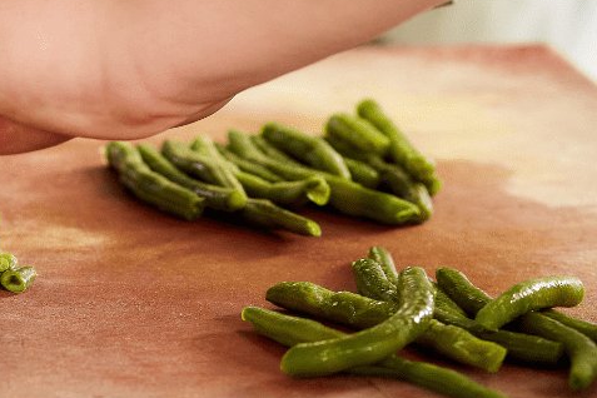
<question>Give me the range from the camera to the sliced green bean piece seen at (398, 371). (in cm) Round it.</question>
<answer>66 cm</answer>
<question>Give me the range from the camera to the green bean bundle seen at (284, 175). (in cm) Round it.</question>
<answer>80 cm</answer>
<question>Give me the range from the camera to the spot at pixel (386, 336). (in cm) Round it.</question>
<answer>66 cm</answer>
<question>Give me the range from the camera to the spot at pixel (295, 54). (in cm) Round it.</question>
<answer>62 cm</answer>
<question>Give me the range from the camera to the spot at pixel (466, 389). (in cm) Round it.</question>
<answer>64 cm</answer>
<question>Give me the range from the camera to the spot at pixel (406, 331). (in cm) Round it.</question>
<answer>66 cm</answer>
<question>Can you measure the spot at pixel (386, 336) to the green bean bundle seen at (284, 175) (cm)? Round it.</question>
<answer>15 cm</answer>
